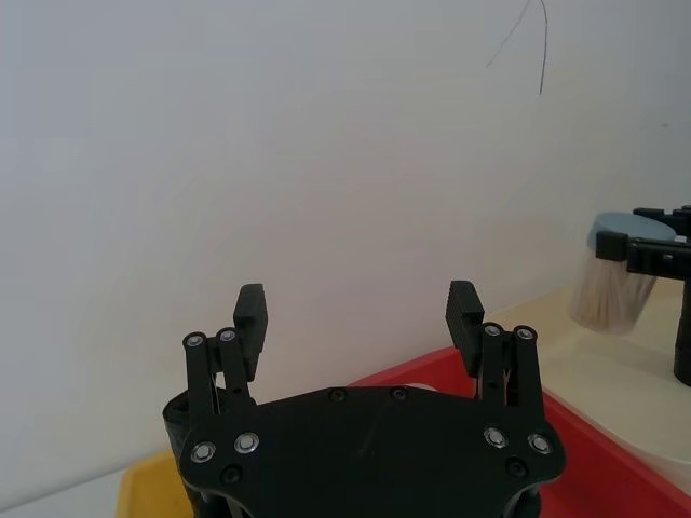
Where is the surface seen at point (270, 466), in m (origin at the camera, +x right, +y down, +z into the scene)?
(-0.017, 0.046, 0.092)

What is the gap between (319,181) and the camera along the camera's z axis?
17.73 inches

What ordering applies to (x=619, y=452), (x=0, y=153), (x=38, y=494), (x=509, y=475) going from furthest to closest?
(x=38, y=494) > (x=0, y=153) > (x=619, y=452) > (x=509, y=475)

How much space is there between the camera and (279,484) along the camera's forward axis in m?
0.088

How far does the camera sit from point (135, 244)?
0.408 meters

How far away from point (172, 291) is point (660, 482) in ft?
1.383

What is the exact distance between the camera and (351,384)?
0.510 metres

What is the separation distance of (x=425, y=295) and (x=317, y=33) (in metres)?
0.319

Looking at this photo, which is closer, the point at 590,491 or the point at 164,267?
the point at 590,491

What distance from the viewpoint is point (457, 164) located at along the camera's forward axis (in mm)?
496

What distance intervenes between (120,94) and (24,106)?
75mm

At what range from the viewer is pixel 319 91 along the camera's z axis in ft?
1.387

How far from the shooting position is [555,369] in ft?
1.734

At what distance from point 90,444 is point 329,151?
1.288ft

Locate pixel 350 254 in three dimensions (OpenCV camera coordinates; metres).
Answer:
(0.004, 0.002, 0.485)

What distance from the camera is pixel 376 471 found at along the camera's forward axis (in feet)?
0.297

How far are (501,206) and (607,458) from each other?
0.321 m

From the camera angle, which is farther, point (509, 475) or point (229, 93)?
point (229, 93)

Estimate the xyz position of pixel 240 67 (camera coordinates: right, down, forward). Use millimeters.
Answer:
(-100, -173, 395)

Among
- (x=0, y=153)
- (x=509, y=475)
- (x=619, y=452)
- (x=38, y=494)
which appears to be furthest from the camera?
(x=38, y=494)

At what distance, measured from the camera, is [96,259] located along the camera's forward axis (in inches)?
15.72

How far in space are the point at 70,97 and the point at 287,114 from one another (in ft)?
0.616

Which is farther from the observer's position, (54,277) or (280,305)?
(280,305)
